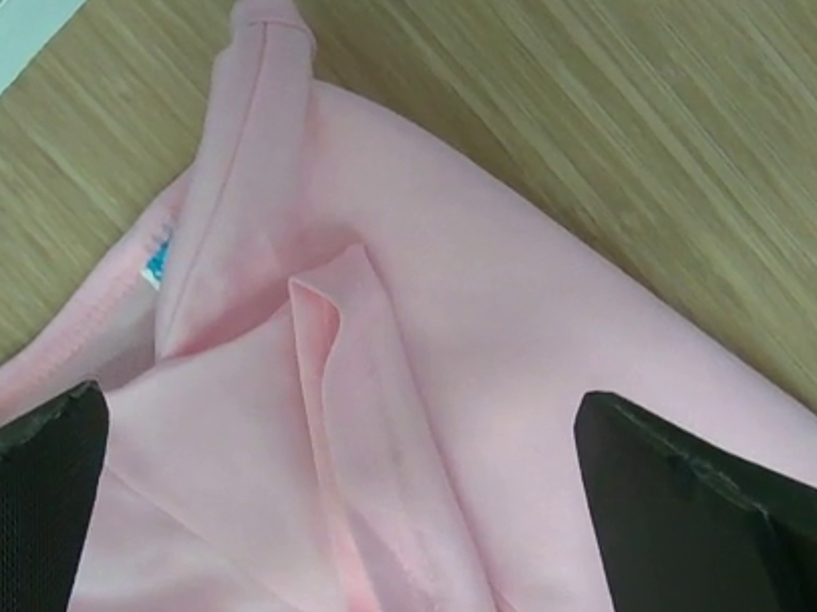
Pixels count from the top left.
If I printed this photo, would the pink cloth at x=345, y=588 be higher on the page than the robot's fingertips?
no
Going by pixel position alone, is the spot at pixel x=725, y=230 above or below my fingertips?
above
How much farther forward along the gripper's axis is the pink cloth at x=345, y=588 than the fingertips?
1.3 cm
